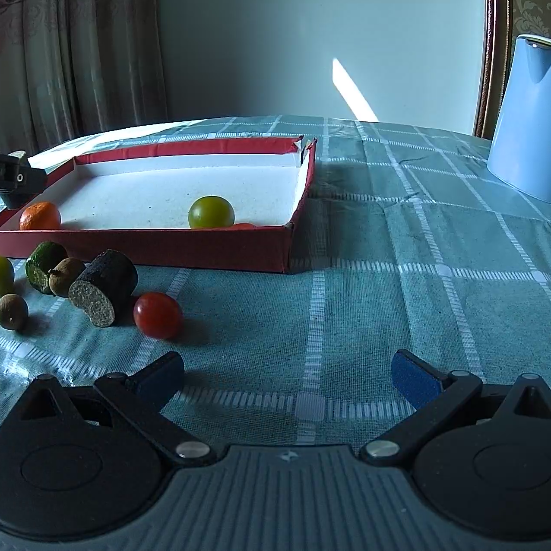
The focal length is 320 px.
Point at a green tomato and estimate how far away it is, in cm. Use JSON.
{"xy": [208, 210], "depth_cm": 21.8}
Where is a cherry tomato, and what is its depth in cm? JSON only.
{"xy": [158, 316], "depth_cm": 15.8}
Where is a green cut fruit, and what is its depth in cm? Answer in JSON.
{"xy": [50, 253], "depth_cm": 19.3}
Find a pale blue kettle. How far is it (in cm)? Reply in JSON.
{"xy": [537, 144], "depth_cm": 30.4}
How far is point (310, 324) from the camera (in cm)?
17.5
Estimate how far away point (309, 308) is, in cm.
18.5
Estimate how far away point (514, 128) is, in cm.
32.6
